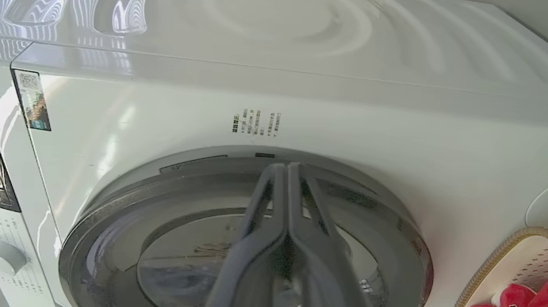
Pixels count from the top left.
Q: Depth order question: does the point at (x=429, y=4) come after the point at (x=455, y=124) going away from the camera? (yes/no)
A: Yes
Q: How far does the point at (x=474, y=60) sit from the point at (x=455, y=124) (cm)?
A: Just about 15.7cm.
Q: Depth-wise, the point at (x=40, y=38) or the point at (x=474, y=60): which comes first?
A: The point at (x=40, y=38) is nearer.
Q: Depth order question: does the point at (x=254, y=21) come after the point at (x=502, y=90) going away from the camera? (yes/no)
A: Yes
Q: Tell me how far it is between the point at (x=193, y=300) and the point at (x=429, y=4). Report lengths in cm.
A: Estimated: 68.2cm.
